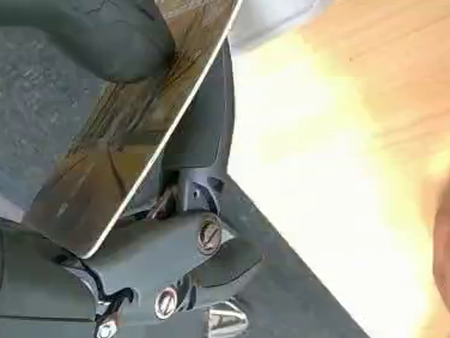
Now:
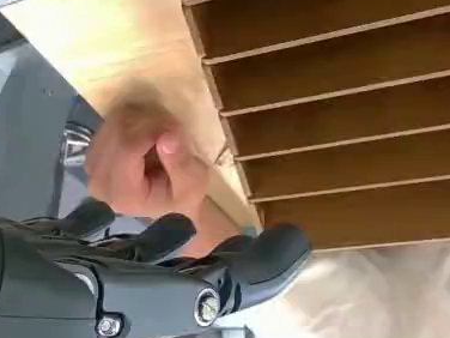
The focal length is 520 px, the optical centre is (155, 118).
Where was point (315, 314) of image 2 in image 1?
out of view
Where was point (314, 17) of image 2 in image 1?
out of view
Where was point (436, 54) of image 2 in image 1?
out of view
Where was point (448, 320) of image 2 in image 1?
out of view
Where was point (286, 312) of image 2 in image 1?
out of view
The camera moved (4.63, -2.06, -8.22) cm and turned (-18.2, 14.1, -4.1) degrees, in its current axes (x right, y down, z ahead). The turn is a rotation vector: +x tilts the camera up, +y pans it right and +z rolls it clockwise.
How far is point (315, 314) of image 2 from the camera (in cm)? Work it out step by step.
In image 1: out of view, so can't triangulate
Estimated depth: about 65.9 cm
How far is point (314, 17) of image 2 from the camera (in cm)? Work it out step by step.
In image 1: out of view, so can't triangulate
Estimated depth: about 19.5 cm
